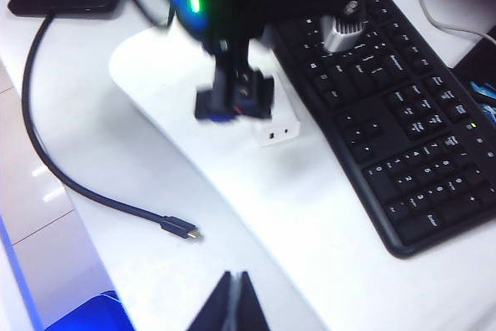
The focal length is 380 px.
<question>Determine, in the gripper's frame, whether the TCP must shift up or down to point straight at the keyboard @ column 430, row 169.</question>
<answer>down</answer>
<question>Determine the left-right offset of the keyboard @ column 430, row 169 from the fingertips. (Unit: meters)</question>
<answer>right 0.153</answer>
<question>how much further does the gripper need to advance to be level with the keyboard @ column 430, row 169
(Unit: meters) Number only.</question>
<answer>0.224</answer>
